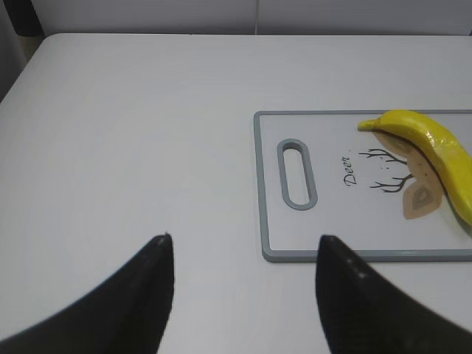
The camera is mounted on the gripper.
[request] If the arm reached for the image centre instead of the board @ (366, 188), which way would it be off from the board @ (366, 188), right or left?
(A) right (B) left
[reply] (B)
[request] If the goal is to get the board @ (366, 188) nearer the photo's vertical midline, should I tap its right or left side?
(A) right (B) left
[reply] (A)
